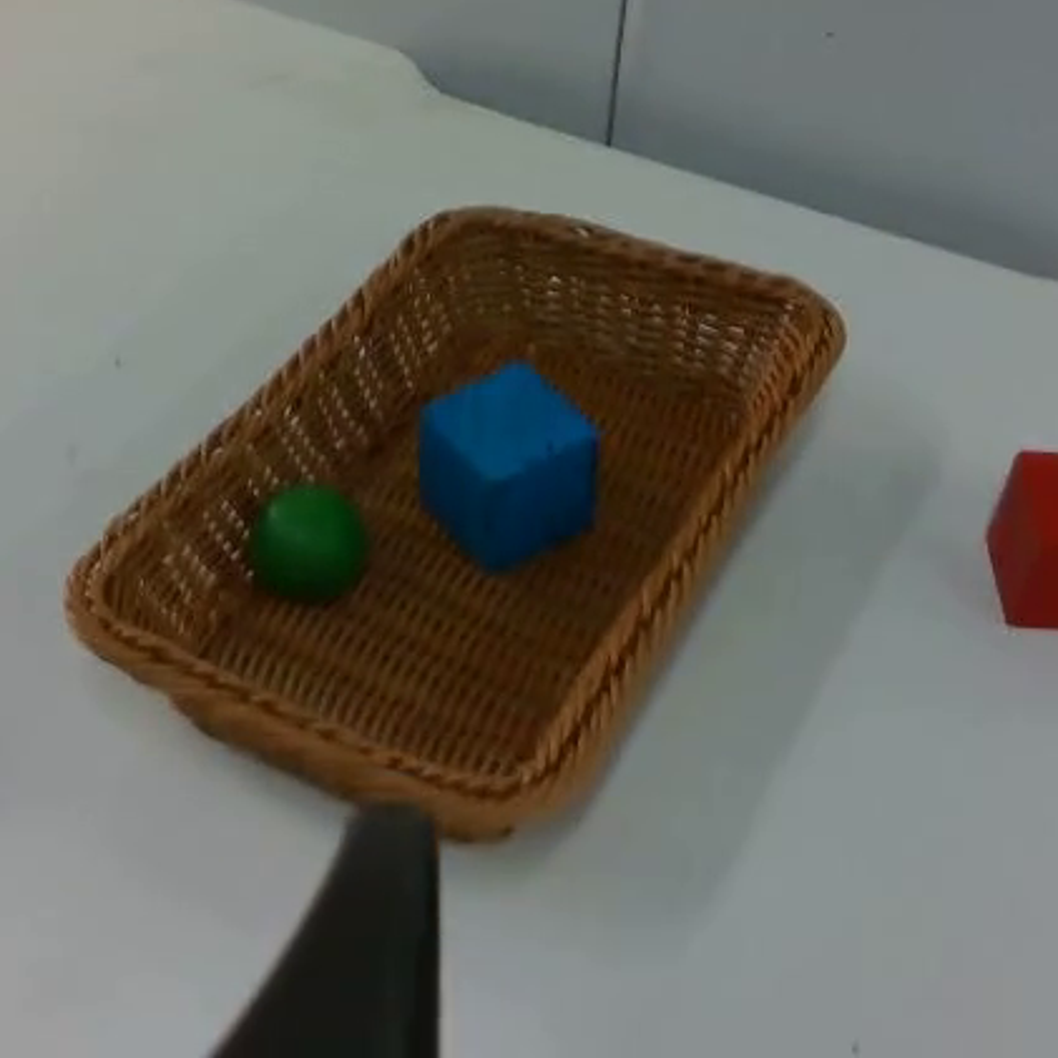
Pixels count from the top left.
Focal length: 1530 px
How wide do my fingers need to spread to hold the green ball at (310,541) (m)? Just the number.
0.044

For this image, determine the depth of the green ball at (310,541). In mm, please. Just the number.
565

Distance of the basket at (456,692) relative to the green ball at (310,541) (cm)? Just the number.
7.7

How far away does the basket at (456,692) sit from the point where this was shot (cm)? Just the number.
55.3

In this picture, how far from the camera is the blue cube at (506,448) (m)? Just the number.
0.565

